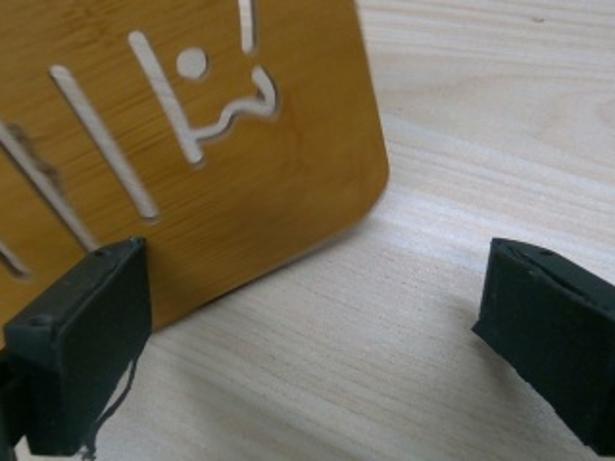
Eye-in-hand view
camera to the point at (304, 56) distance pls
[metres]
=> 0.09 metres
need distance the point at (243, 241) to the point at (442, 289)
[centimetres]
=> 5 centimetres
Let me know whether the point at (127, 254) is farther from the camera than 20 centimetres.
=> no
